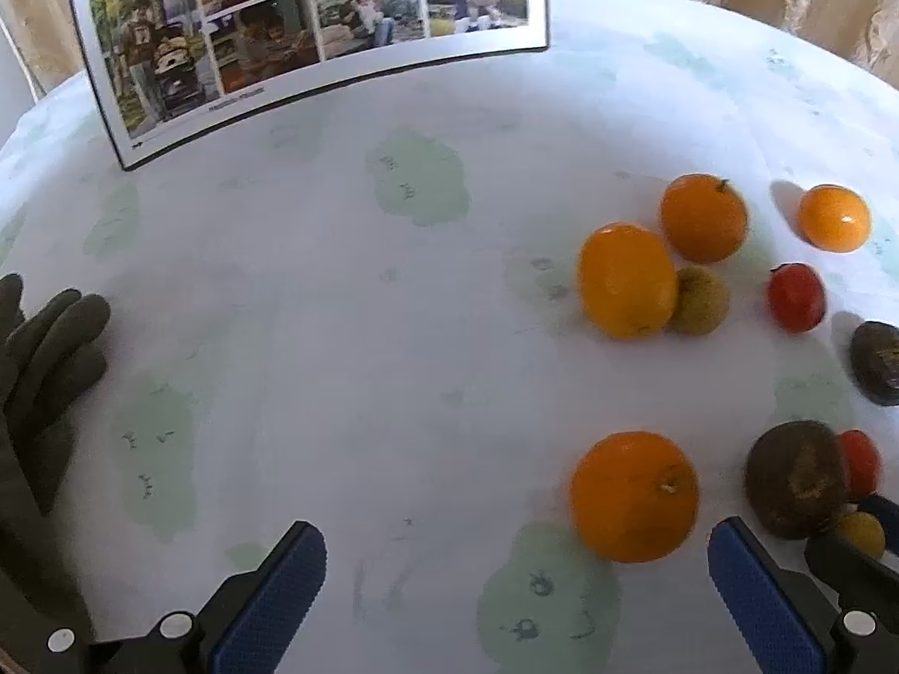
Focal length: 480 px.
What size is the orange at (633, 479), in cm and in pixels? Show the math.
Real size ≈ 3.8 cm
Opposite edges: (633, 431), (633, 563)
Apparent size = 563 − 431 = 132 px
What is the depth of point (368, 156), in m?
0.207
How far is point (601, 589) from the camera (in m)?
0.140
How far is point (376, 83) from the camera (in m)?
0.235
